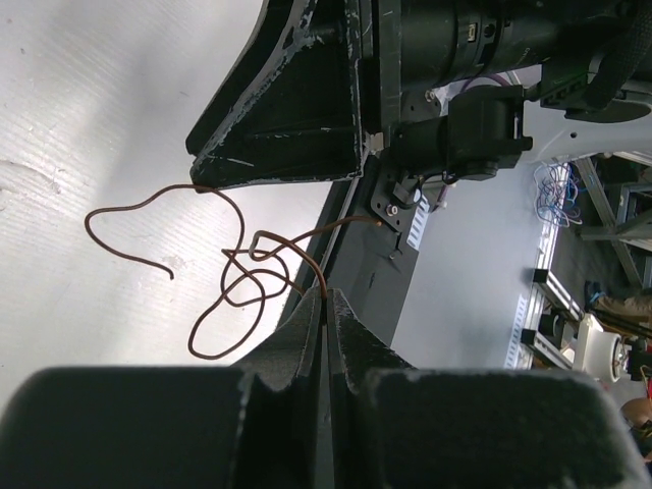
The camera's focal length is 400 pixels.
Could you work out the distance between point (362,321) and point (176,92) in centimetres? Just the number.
29.3

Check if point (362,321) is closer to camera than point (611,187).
yep

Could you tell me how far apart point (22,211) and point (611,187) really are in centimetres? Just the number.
449.8

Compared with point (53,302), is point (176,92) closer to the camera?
nope

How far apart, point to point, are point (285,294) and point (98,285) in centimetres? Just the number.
16.2

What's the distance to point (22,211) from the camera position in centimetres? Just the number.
24.3

